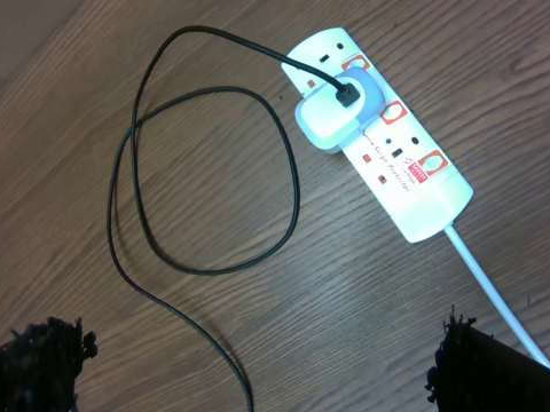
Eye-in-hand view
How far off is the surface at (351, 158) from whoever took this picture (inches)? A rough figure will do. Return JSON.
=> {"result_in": 13}
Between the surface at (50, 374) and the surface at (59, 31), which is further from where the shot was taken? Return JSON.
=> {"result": "surface at (59, 31)"}
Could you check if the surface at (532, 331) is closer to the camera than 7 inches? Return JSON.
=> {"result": false}
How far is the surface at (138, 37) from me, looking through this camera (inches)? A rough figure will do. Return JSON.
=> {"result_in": 17}
